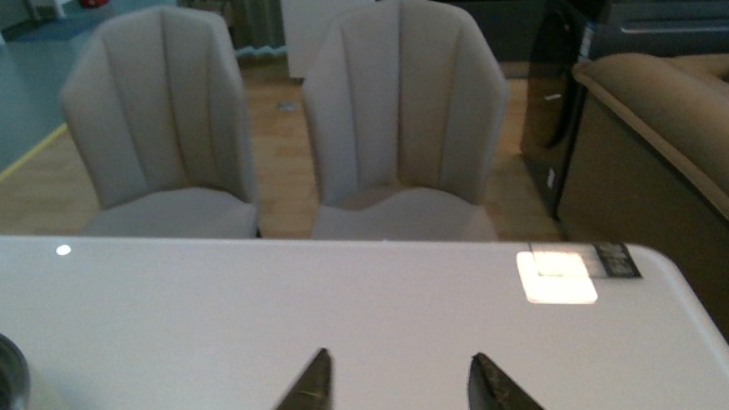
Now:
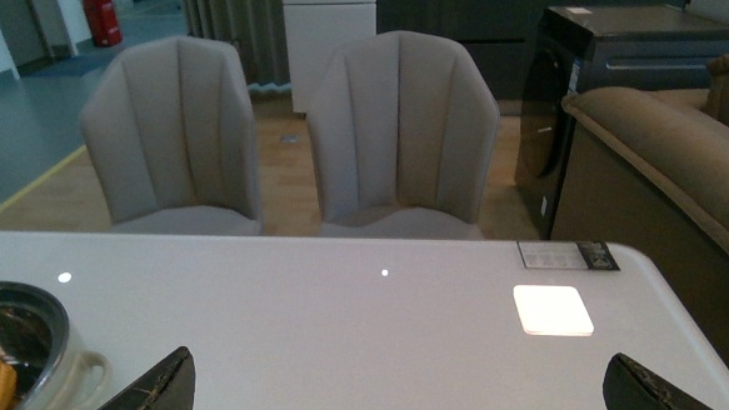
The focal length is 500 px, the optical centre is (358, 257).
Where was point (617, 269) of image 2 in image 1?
[638, 276]
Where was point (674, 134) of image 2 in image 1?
[695, 108]
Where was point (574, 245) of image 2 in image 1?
[591, 247]
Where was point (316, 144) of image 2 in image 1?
[313, 124]
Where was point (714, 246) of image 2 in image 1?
out of view
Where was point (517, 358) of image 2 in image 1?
[530, 381]
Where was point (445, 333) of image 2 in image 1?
[452, 352]
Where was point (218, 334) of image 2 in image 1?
[206, 355]
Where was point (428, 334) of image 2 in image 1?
[433, 353]
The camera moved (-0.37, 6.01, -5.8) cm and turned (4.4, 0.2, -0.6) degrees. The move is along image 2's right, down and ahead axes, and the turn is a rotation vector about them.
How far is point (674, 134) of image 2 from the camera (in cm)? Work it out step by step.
In image 1: (695, 108)
Lens distortion: small
Corrected for the turn = (695, 108) rotated by (-4.4, -0.2, 0.6) degrees = (687, 153)
Parallax in y = 153 - 134 = 19 px
Pixels from centre = 153 - 257 = -104 px
Depth = (focal length · move down - pixels from centre · move ahead) / parallax = (500 · 6.01 - (-104) · (-5.8)) / 19 = (3005 - 603.2) / 19 = 2401.8 / 19 = 126.4 cm
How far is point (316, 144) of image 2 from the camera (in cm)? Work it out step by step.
In image 1: (313, 124)
Lens distortion: small
Corrected for the turn = (313, 124) rotated by (-4.4, -0.2, 0.6) degrees = (313, 164)
Parallax in y = 164 - 144 = 20 px
Pixels from centre = 164 - 257 = -93 px
Depth = (focal length · move down - pixels from centre · move ahead) / parallax = (500 · 6.01 - (-93) · (-5.8)) / 20 = (3005 - 539.4) / 20 = 2465.6 / 20 = 123.3 cm
